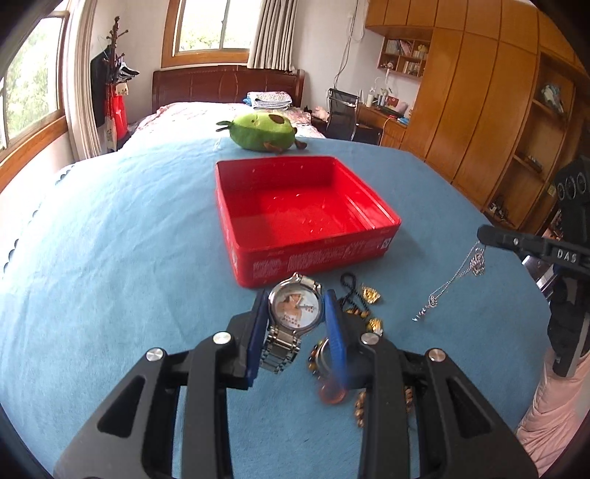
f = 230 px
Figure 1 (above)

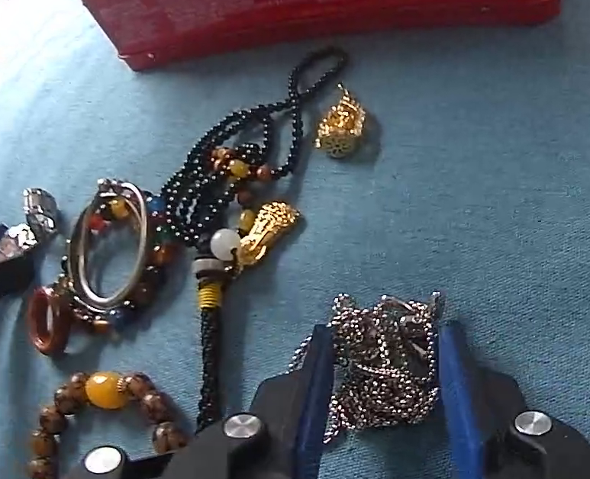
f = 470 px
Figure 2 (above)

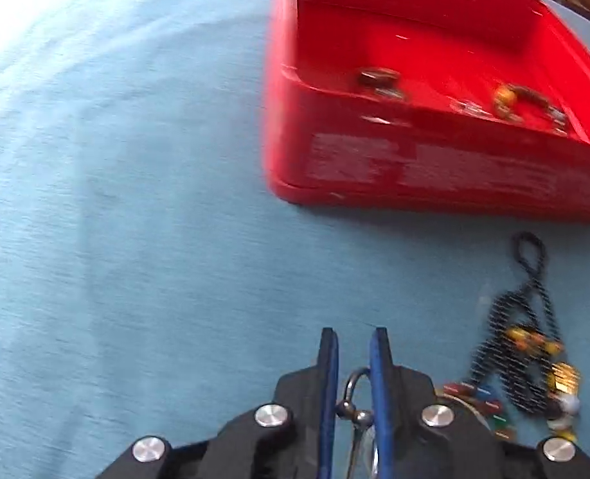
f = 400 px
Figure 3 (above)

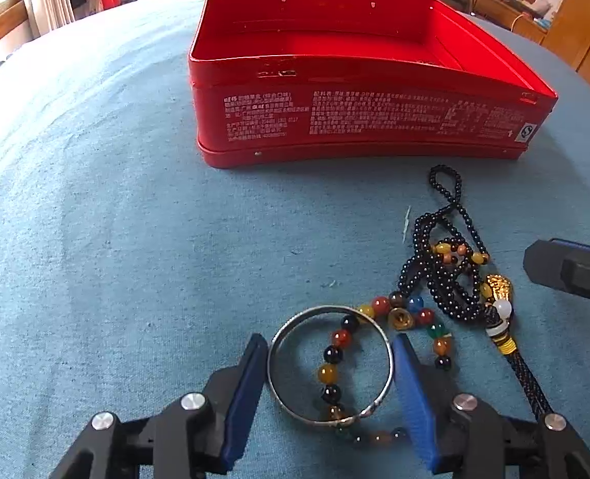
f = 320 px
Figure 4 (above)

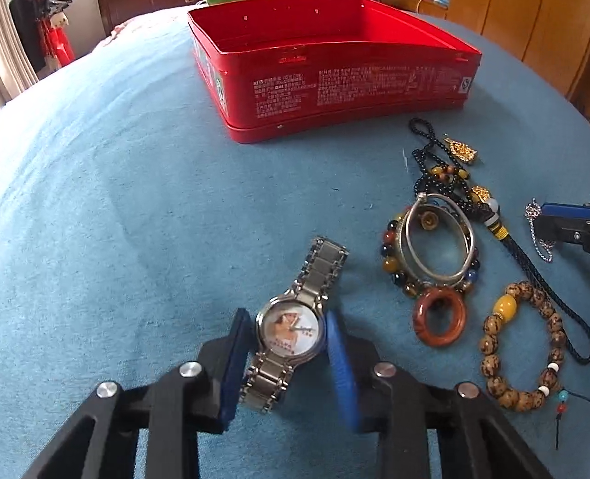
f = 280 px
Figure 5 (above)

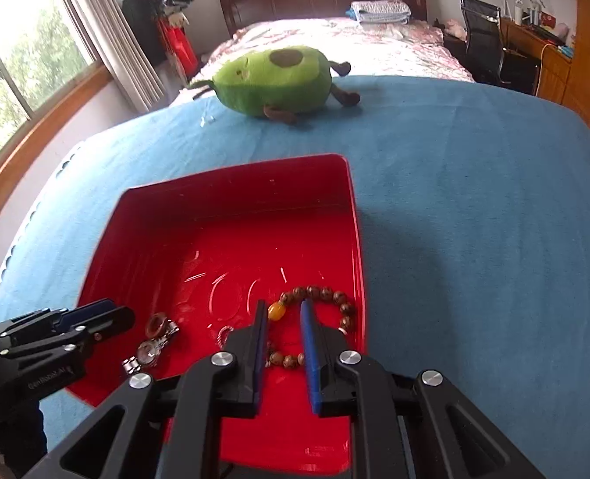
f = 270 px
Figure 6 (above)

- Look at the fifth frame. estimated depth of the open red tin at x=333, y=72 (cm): 16
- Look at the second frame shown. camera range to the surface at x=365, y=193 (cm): 15
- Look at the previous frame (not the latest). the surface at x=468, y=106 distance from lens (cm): 24
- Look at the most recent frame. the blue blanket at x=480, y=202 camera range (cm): 24
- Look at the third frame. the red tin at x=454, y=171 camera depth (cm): 16
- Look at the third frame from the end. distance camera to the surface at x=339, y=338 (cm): 12
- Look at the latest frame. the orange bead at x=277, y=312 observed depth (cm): 22
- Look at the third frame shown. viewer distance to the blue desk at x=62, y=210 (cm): 17
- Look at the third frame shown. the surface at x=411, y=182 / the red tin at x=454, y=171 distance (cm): 2
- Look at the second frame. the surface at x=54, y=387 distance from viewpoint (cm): 17
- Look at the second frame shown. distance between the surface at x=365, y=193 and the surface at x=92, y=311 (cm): 12
